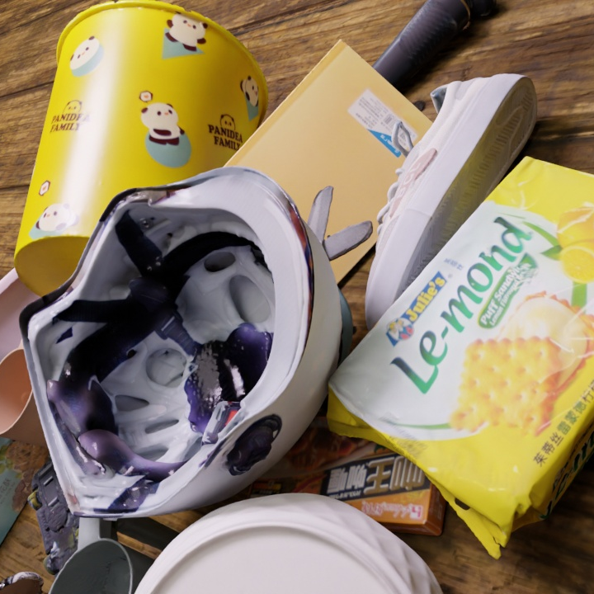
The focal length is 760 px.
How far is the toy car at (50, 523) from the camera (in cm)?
67.9
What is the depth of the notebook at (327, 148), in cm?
65.9
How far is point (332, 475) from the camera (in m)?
0.526
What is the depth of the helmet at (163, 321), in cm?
55.3
